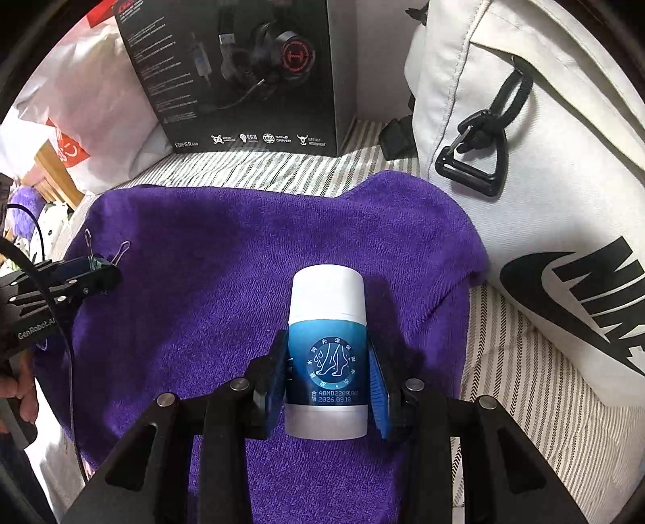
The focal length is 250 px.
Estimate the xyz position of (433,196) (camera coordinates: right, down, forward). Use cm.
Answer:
(5.4, -4.1, 11.6)

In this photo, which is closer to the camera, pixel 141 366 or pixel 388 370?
pixel 388 370

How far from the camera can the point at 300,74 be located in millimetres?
139

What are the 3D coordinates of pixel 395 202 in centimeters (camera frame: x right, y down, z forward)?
(3.6, -3.9, 12.7)

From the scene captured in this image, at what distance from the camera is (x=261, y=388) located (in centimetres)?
7.1

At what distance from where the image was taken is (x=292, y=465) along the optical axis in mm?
98

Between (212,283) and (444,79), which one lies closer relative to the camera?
(444,79)

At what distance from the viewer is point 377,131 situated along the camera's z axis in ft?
0.750

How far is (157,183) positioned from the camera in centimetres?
22.4

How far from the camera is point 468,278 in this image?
4.03 inches

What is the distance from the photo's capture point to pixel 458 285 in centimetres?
10.2

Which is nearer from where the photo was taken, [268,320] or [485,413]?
[485,413]

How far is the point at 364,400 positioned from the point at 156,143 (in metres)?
0.339

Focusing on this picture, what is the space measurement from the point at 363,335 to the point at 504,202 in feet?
0.289

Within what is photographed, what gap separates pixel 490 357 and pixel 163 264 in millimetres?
233

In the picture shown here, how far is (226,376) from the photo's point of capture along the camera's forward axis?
0.121 meters

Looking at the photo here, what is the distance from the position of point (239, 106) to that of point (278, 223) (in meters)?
0.134
